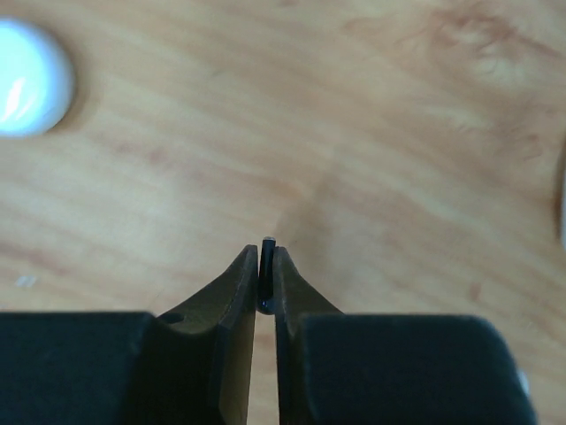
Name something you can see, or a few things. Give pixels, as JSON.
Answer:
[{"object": "thin black earbud", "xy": [267, 265]}]

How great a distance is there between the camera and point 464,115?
0.160 metres

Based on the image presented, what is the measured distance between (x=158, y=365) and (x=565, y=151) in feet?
0.648

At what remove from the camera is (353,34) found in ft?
0.512

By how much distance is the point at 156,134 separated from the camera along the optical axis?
16.7cm

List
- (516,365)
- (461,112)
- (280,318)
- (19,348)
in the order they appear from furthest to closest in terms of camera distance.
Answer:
(516,365)
(461,112)
(280,318)
(19,348)

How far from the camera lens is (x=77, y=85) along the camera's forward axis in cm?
16.5

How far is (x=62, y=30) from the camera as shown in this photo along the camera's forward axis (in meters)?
0.161

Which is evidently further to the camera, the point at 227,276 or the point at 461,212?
the point at 461,212

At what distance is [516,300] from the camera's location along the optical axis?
0.175 meters

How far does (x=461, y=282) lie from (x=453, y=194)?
0.046 meters

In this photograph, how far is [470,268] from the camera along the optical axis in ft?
0.567

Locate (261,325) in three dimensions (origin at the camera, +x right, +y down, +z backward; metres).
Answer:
(-0.010, 0.061, -0.182)

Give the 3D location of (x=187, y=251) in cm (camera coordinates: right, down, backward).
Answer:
(-4.8, 2.1, -17.7)

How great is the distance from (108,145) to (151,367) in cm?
15.6

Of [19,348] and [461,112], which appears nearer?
[19,348]

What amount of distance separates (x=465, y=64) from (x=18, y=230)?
23.7 cm

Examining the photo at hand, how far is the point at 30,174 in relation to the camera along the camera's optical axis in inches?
6.81
